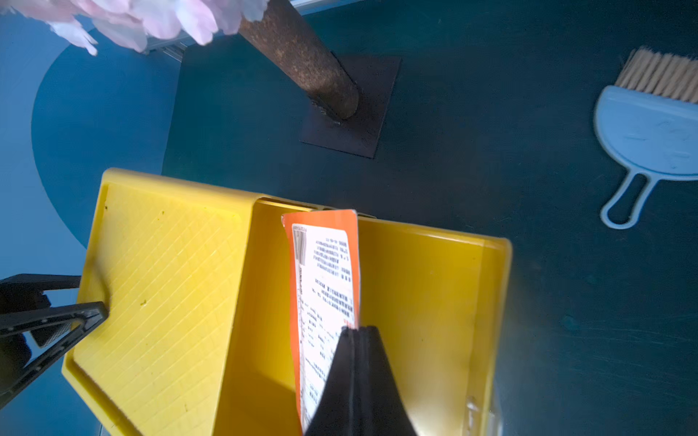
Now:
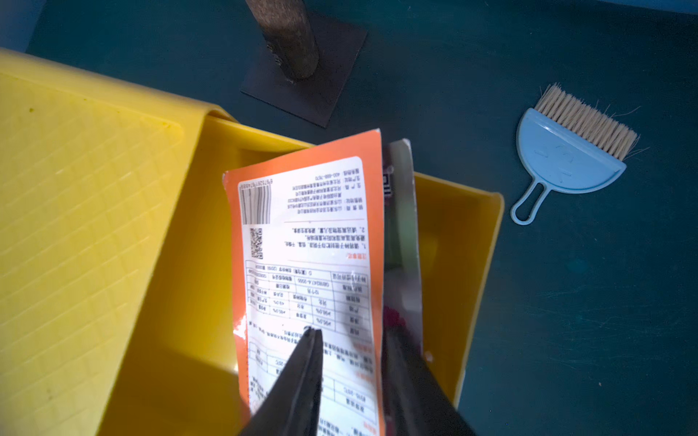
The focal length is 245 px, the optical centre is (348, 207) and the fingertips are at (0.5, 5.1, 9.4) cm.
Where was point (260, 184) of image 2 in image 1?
[301, 229]
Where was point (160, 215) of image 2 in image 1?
[234, 280]
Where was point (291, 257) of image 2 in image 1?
[314, 302]
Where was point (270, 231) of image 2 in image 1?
[305, 273]
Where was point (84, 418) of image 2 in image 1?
[204, 427]
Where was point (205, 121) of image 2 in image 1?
[254, 207]
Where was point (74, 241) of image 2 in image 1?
[190, 300]
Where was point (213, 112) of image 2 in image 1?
[259, 198]
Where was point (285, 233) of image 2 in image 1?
[312, 280]
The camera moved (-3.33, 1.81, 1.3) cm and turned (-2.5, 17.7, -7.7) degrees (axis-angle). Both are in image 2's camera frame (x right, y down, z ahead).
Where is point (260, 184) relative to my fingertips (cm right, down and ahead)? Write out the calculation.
Match in image 1: (301, 229)
Lens distortion: small
Corrected for the turn = (301, 229) rotated by (2.5, -17.7, 7.7) degrees = (213, 207)
Parallax in x = 213 − 260 = -47 px
Pixels from centre = 213 − 348 = -135 px
Depth = (focal length × move right − pixels from centre × move ahead) / parallax = (245 × (-3.33) − (-135) × 1.3) / (-47) = (-815.85 − (-175.5)) / (-47) = -640.35 / (-47) = 13.6 cm
Right of the camera = (x − centre x) × depth / focal length = (260 − 348) × 13.6 / 245 = -4.9 cm
Down from the camera = (y − centre y) × depth / focal length = (184 − 207) × 13.6 / 245 = -1.3 cm
From the fingertips = (right, down, depth) − fingertips = (-4.9, -1.3, 13.6) − (0.5, 5.1, 9.4) = (-5.4, -6.4, 4.2) cm
If I closed now, would that point be between the fingertips? no
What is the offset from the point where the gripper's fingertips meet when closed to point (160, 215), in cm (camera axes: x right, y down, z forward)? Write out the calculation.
Match in image 1: (234, 280)
Lens distortion: small
Corrected for the turn = (234, 280) rotated by (2.5, -17.7, 7.7) degrees = (114, 259)
Parallax in x = 114 − 160 = -46 px
Pixels from centre = 114 − 348 = -234 px
Depth = (focal length × move right − pixels from centre × move ahead) / parallax = (245 × (-3.33) − (-234) × 1.3) / (-46) = (-815.85 − (-304.2)) / (-46) = -511.65 / (-46) = 11.1 cm
Right of the camera = (x − centre x) × depth / focal length = (160 − 348) × 11.1 / 245 = -8.5 cm
Down from the camera = (y − centre y) × depth / focal length = (215 − 207) × 11.1 / 245 = 0.4 cm
From the fingertips = (right, down, depth) − fingertips = (-8.5, 0.4, 11.1) − (0.5, 5.1, 9.4) = (-9.0, -4.7, 1.7) cm
If I closed now, would that point be between the fingertips? no
